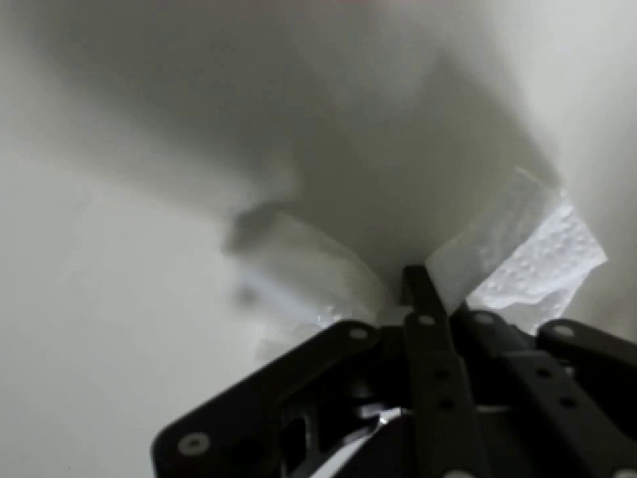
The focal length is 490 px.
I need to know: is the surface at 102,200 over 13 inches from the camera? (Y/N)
N.

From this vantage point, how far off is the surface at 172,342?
6.4 inches.

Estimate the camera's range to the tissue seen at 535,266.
6.0 inches.

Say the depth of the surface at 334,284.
6.2 inches.

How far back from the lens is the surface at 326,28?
5.2 inches.

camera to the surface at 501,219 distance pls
5.9 inches.

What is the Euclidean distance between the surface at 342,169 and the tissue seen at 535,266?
2.7 inches.

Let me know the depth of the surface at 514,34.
5.6 inches.

